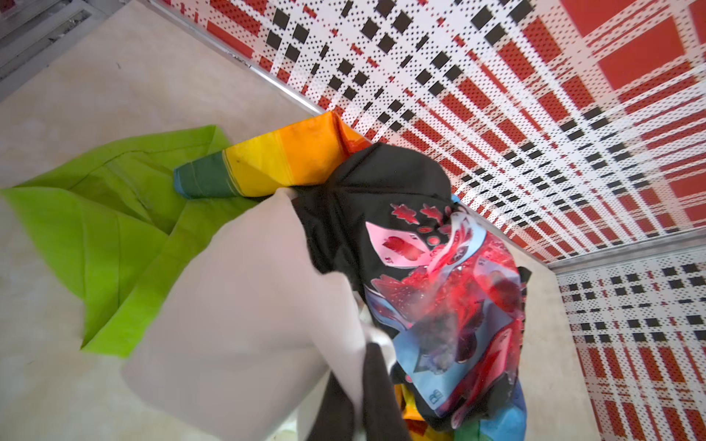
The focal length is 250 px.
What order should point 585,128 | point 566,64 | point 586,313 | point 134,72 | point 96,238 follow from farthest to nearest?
point 586,313, point 585,128, point 566,64, point 134,72, point 96,238

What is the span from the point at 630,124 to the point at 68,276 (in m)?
0.747

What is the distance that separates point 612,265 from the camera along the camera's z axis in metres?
0.716

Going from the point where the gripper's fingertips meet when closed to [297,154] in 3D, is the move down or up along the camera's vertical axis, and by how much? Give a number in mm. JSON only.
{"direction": "up", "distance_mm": 110}

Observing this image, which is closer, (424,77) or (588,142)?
(424,77)

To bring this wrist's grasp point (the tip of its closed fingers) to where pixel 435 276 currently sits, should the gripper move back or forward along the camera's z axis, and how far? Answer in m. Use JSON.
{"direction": "forward", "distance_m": 0.119}

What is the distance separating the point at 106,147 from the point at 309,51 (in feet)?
0.967

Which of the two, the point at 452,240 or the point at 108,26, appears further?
the point at 108,26

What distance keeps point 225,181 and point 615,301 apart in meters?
0.987

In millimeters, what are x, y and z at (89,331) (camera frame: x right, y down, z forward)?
(-206, 81, 189)

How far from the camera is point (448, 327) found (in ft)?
0.697

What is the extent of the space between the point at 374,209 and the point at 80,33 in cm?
36.3

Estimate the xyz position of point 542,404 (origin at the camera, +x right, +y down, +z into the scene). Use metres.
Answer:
(0.372, 0.353, 0.499)

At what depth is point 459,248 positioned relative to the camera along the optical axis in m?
0.216

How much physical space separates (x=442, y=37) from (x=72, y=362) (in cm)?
50.7

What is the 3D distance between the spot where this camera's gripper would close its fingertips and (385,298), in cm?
11.4

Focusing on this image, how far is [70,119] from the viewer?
0.231 meters

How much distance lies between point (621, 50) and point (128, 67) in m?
0.621

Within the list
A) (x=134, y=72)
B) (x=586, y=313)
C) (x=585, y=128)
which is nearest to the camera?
(x=134, y=72)

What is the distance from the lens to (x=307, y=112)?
417 mm

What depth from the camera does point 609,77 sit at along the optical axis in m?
0.366

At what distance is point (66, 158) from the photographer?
0.720ft

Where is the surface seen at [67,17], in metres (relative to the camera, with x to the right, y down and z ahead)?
(-0.325, -0.209, 0.276)

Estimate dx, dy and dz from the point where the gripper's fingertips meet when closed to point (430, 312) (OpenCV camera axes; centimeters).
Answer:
(6.3, 2.5, 11.9)

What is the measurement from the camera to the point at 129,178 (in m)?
0.226

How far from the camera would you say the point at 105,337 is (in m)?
0.187

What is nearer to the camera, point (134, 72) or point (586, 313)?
point (134, 72)
